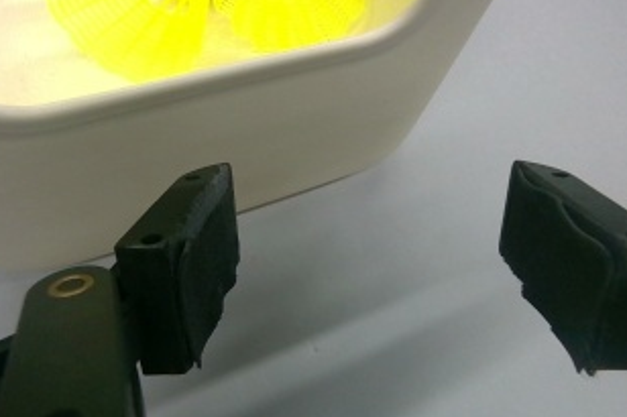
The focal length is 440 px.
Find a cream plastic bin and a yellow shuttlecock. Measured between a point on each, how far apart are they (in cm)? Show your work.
Cream plastic bin: pixel (49, 145), depth ~ 8.6 cm
Yellow shuttlecock: pixel (294, 7), depth ~ 20.3 cm
Difference across the image ~ 8.9 cm
Depth difference = 20.3 - 8.6 = 11.7 cm
Distance = sqrt(difference across the image**2 + depth difference**2) = sqrt(8.9**2 + 11.7**2) = 14.7 cm
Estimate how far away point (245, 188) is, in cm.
14.5
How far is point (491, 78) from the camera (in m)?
0.217
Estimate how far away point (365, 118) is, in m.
0.134
